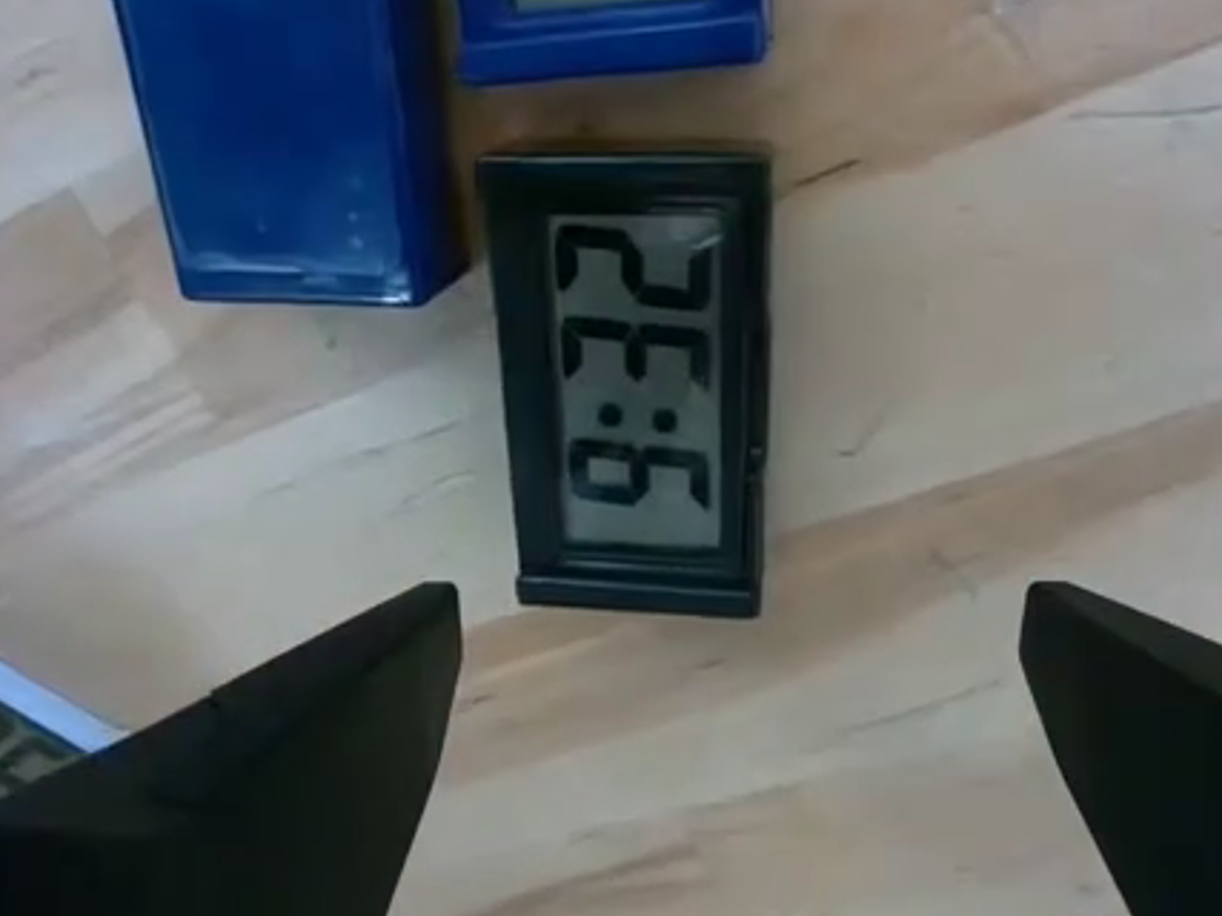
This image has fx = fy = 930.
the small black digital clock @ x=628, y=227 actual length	6.2 cm.
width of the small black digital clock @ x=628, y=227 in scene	3.4 cm.
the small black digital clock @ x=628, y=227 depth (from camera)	11.1 cm.
